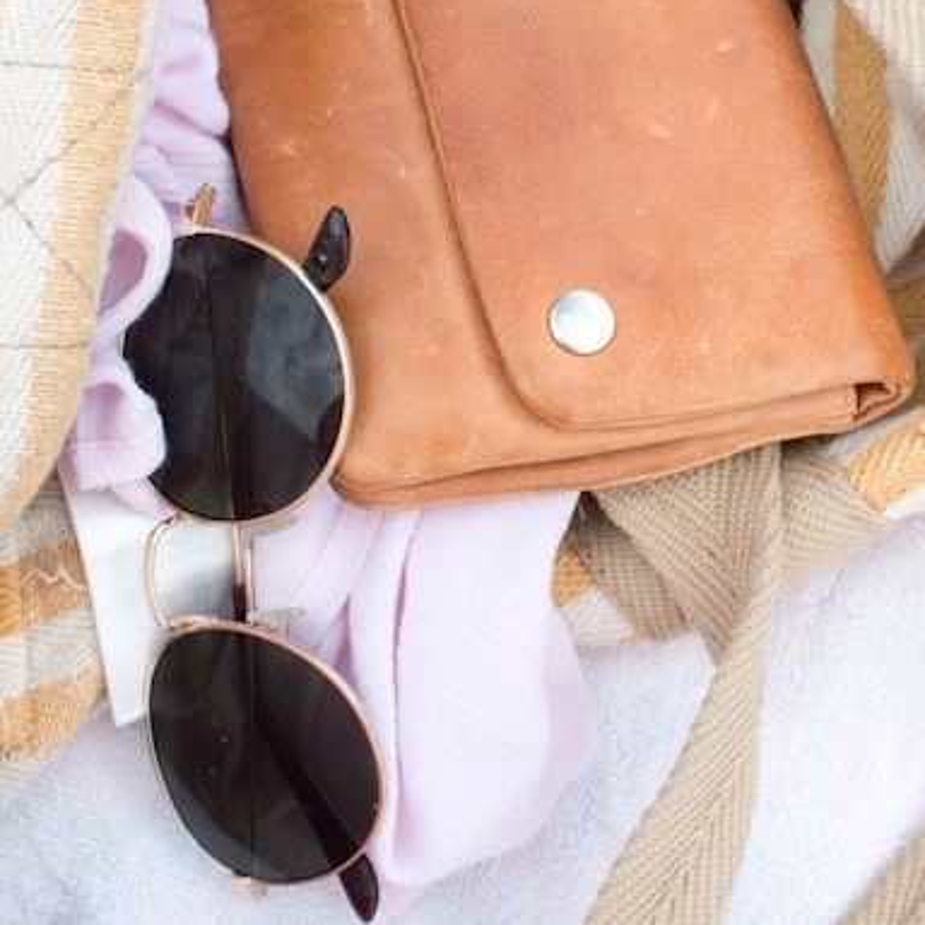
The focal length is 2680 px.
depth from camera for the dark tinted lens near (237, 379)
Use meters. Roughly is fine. 0.53 m
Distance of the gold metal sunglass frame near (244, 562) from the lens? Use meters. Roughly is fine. 0.54 m
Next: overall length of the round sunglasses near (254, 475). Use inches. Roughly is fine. 5 in
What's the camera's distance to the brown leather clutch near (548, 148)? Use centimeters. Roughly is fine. 53 cm
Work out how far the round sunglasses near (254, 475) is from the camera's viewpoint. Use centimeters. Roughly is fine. 53 cm
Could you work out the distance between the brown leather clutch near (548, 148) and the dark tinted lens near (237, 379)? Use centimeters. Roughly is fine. 8 cm
